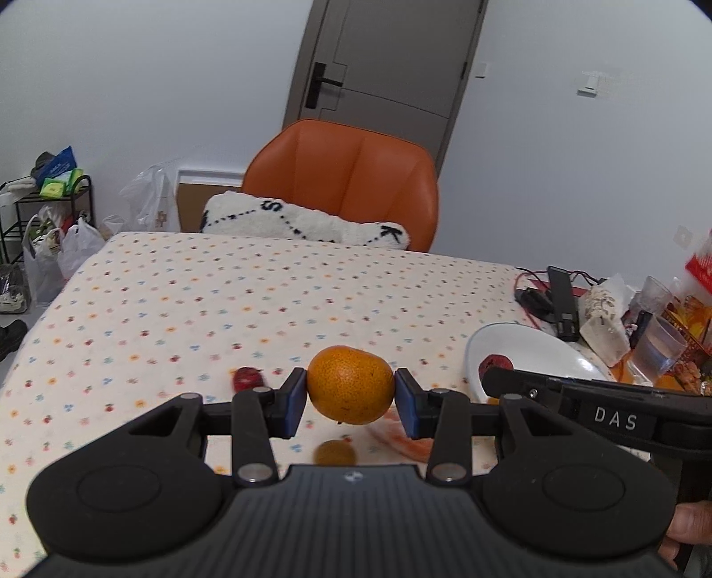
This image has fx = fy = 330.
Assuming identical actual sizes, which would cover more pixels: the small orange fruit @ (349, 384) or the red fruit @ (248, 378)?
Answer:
The small orange fruit
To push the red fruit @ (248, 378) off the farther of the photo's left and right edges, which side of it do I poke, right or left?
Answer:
Left
